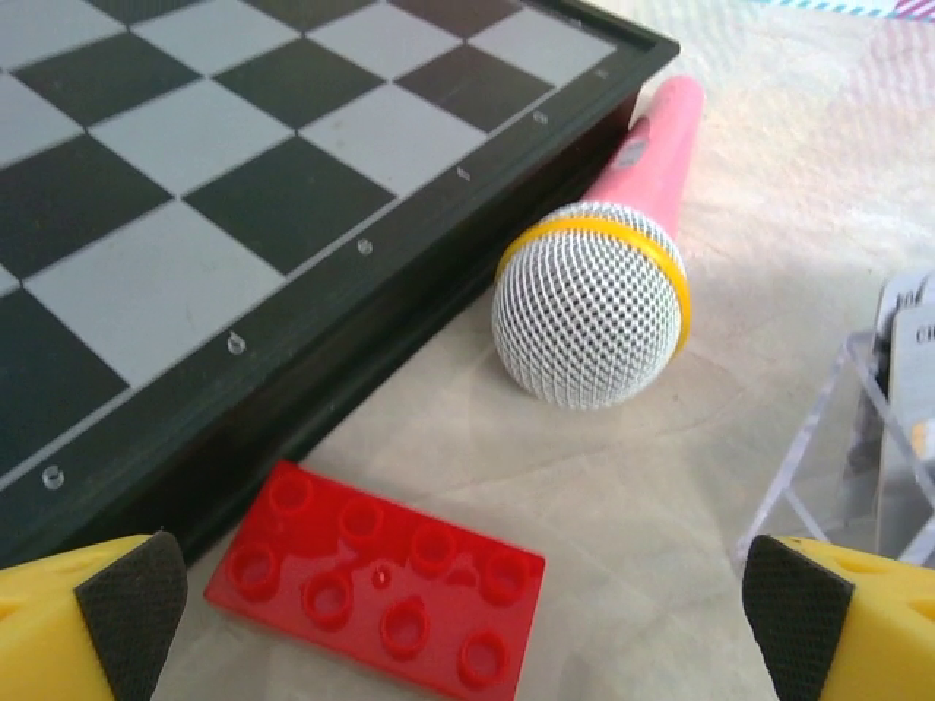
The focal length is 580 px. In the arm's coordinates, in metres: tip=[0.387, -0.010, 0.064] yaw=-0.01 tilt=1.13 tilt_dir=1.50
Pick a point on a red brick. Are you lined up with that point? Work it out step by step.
Red brick: pixel (377, 579)
Spot straight below the gripper: (448, 612)
Error right in the image ≈ -0.015 m
Error up in the image ≈ 0.006 m
Image right, in the arm's axes = (cos(yaw), sin(yaw)) = (cos(-0.01), sin(-0.01)) = (1.000, -0.010)
Image up, in the arm's axes = (-sin(yaw), cos(yaw)) = (0.010, 1.000)
Move = error right × image right + error up × image up = -0.015 × (1.000, -0.010) + 0.006 × (0.010, 1.000) = (-0.015, 0.006) m
Goal = tip + move = (0.387, -0.010) + (-0.015, 0.006) = (0.372, -0.004) m
Distance to move = √((-0.015)² + 0.006²) = 0.016 m
Lined up (within 0.02 m)? 0.016 < 0.02, so yes
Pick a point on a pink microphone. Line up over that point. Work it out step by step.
Pink microphone: pixel (590, 300)
Spot straight below the gripper: (448, 612)
Error right in the image ≈ 0.029 m
Error up in the image ≈ 0.060 m
Image right, in the arm's axes = (cos(yaw), sin(yaw)) = (cos(-0.01), sin(-0.01)) = (1.000, -0.010)
Image up, in the arm's axes = (-sin(yaw), cos(yaw)) = (0.010, 1.000)
Move = error right × image right + error up × image up = 0.029 × (1.000, -0.010) + 0.060 × (0.010, 1.000) = (0.030, 0.060) m
Goal = tip + move = (0.387, -0.010) + (0.030, 0.060) = (0.417, 0.050) m
Distance to move = √(0.030² + 0.060²) = 0.067 m
Already lined up (within 0.02 m)? 0.067 ≥ 0.02, so no
